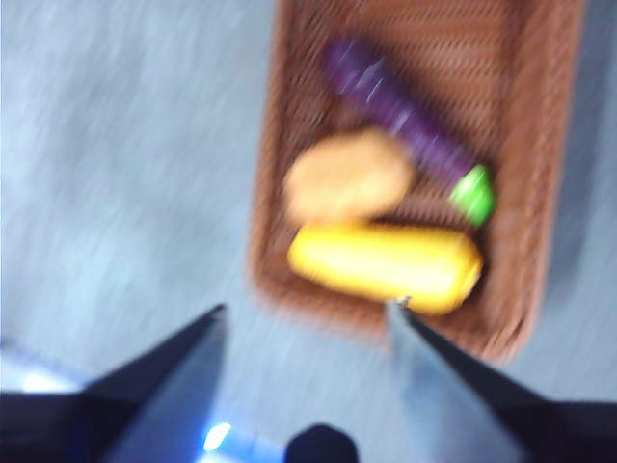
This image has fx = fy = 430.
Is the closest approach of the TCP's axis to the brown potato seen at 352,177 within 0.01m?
no
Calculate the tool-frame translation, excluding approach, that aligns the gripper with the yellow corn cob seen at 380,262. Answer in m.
right: 0.043m, down: 0.053m
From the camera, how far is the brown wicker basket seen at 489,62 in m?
0.302m
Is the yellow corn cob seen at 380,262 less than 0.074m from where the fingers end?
no
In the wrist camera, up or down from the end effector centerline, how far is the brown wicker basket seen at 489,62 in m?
up: 0.071m
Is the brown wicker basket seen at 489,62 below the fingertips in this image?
no
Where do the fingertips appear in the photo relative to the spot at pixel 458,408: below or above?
above
